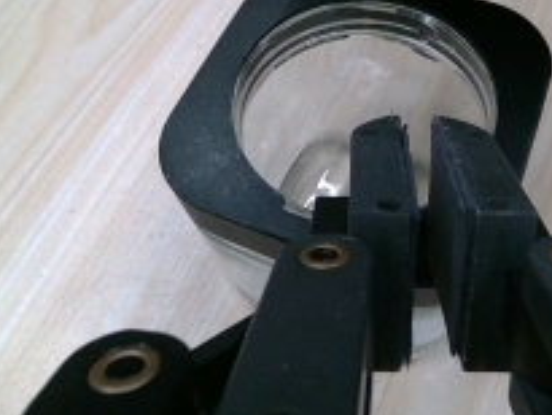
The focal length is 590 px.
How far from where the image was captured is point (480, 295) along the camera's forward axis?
76 mm

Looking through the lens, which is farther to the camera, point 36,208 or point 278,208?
point 36,208

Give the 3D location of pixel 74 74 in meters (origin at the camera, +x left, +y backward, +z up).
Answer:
(0.078, -0.244, 0.053)

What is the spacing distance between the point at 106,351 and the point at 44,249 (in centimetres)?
15.8

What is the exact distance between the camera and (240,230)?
0.107 meters

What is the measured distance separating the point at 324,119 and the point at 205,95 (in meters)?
0.024

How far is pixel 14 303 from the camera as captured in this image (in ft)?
0.674

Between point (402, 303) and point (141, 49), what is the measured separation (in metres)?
0.195

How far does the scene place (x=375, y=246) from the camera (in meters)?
0.080

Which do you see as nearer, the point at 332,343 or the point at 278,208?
the point at 332,343

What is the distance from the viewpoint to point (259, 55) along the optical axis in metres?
0.122

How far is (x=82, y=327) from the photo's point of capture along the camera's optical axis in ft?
0.652

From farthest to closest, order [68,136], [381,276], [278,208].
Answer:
[68,136] > [278,208] > [381,276]

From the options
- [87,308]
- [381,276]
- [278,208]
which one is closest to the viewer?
[381,276]

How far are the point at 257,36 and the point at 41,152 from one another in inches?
5.28

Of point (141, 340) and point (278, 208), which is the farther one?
point (278, 208)

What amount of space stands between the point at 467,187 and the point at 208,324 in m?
0.128

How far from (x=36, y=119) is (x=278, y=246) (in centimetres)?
16.5

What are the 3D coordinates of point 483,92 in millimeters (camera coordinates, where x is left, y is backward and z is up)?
(-45, -120, 25)

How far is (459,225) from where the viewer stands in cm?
7.8

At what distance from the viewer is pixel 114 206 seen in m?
0.216

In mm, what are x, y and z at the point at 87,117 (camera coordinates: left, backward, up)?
(70, -234, 35)

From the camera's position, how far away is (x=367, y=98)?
0.122 m
